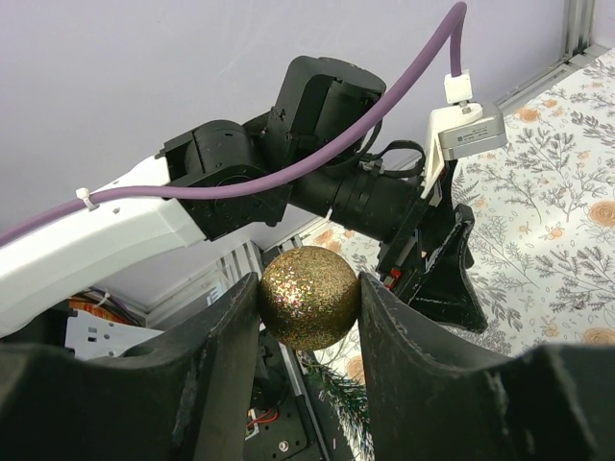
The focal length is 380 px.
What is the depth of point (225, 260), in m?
0.790
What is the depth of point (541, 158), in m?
0.589
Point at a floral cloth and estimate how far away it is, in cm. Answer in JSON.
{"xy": [539, 194], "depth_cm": 56.2}
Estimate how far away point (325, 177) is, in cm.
29.5
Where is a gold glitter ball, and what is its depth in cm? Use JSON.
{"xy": [310, 290], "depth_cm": 12.2}
